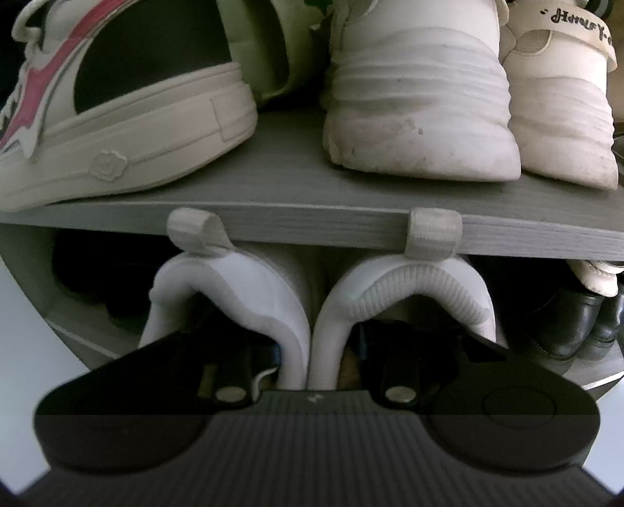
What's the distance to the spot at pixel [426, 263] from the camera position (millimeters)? Roughly 77 mm from the viewpoint.
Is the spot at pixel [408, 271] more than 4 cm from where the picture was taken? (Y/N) Y
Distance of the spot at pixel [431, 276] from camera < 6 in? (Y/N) Y
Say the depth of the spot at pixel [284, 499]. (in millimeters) The depth is 32 mm.
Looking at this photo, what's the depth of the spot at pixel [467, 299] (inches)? That's 3.1 in.
